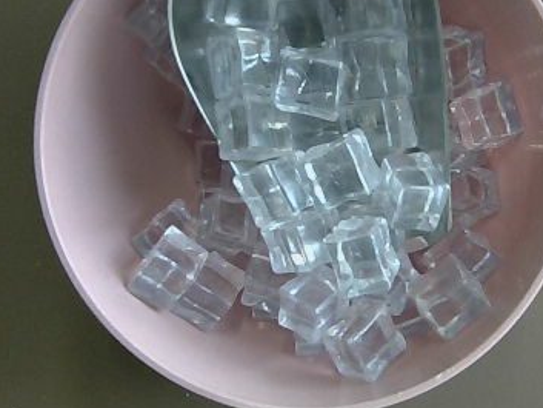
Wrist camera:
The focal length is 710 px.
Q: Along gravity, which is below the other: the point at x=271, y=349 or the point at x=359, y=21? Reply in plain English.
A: The point at x=271, y=349 is lower.
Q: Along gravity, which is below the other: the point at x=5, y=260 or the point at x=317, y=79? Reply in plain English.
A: The point at x=5, y=260 is lower.
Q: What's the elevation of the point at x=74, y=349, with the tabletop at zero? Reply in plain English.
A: Its height is 0.0 cm.
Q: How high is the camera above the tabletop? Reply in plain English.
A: It's 36.2 cm up.
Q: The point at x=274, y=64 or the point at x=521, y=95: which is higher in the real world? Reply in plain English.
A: The point at x=274, y=64 is higher.
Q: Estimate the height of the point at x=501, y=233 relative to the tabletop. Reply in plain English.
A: Its height is 5.4 cm.
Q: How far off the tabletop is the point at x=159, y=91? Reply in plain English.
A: It's 3.7 cm up.
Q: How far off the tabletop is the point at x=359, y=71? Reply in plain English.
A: It's 9.0 cm up.
